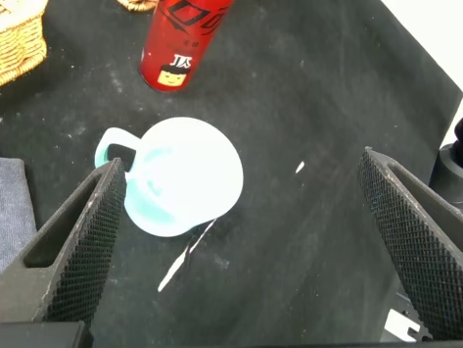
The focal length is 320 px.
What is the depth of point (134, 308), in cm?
26.2
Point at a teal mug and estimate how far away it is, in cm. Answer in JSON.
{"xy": [181, 176], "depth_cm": 21.9}
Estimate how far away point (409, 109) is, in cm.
55.8
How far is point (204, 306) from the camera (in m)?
0.286
